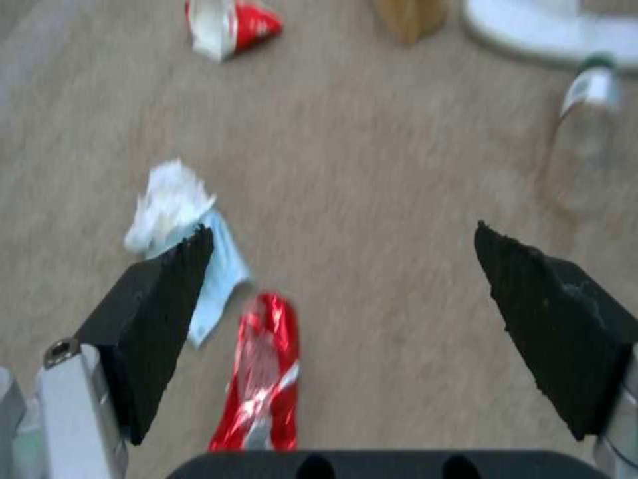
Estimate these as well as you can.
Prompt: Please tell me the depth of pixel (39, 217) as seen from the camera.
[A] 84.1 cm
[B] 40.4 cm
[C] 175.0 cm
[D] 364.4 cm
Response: B

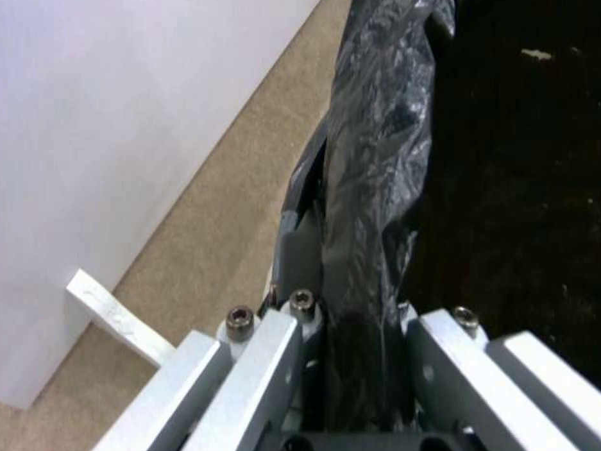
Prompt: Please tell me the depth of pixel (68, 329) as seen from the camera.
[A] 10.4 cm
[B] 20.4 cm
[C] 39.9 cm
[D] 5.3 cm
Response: C

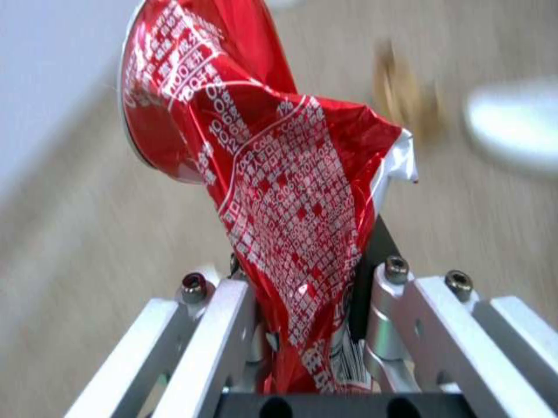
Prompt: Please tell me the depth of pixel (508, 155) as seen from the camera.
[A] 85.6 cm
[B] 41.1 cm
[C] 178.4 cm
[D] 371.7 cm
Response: B

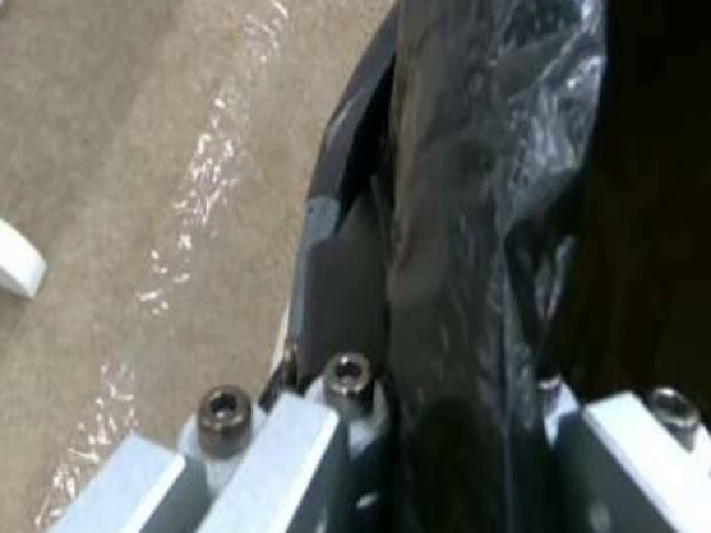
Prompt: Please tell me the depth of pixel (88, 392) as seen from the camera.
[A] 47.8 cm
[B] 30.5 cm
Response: A

